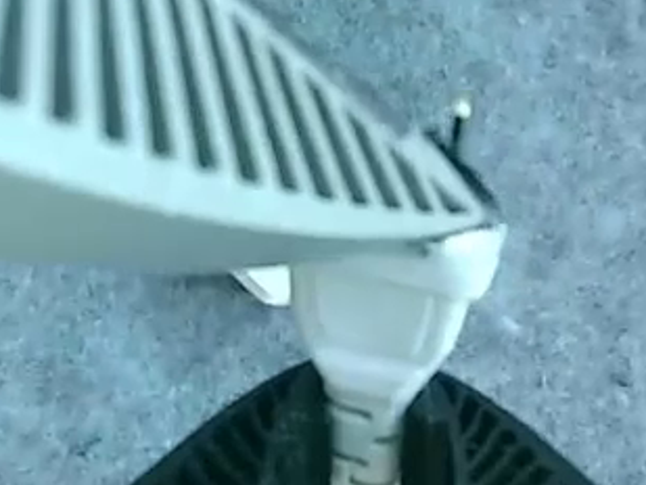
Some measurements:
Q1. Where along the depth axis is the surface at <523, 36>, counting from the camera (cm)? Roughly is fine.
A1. Roughly 19 cm.

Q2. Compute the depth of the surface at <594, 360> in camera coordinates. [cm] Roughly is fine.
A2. Roughly 19 cm.

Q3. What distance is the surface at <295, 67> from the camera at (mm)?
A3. Roughly 75 mm.

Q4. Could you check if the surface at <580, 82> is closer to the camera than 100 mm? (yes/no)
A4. No.

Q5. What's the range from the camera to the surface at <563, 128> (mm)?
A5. Roughly 192 mm.

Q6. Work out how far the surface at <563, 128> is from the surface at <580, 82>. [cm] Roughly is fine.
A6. Roughly 1 cm.

